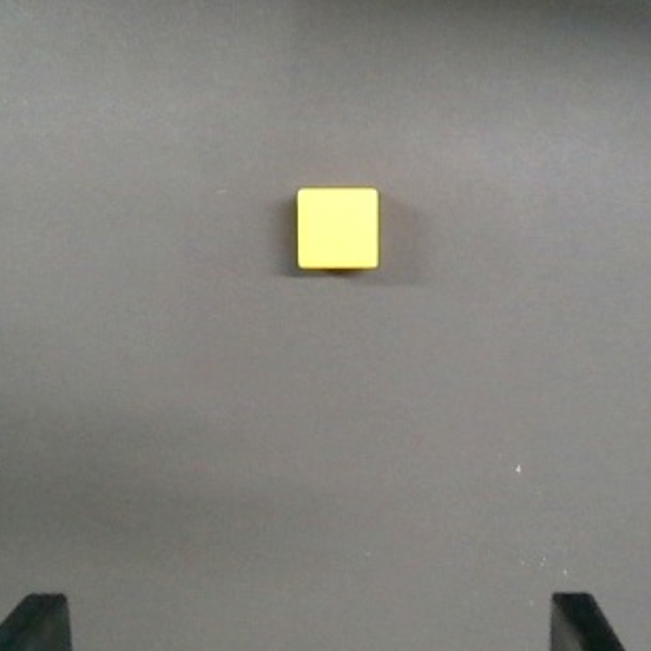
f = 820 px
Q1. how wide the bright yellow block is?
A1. Around 50 mm

